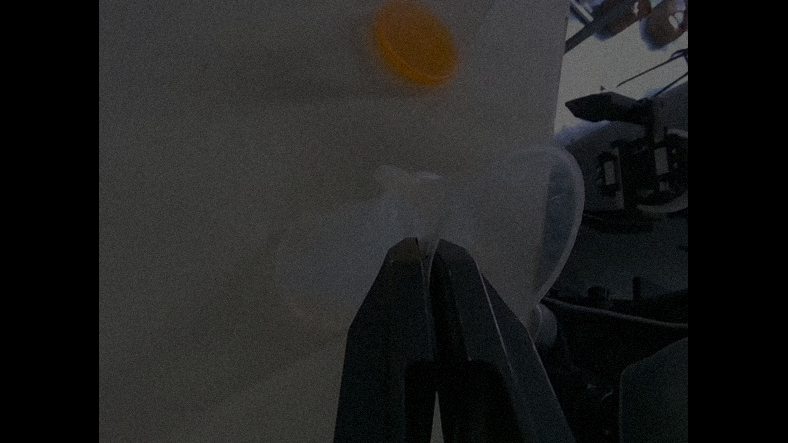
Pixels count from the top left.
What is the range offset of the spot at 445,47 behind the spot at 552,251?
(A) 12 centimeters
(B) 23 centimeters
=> (B)
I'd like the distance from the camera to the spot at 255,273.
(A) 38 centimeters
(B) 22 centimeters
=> (B)
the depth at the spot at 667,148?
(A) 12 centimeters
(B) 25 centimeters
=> (B)
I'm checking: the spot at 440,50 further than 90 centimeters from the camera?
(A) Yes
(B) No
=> (B)
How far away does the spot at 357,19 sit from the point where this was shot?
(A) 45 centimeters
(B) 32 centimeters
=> (B)
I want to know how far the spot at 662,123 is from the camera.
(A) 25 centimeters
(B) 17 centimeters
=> (A)
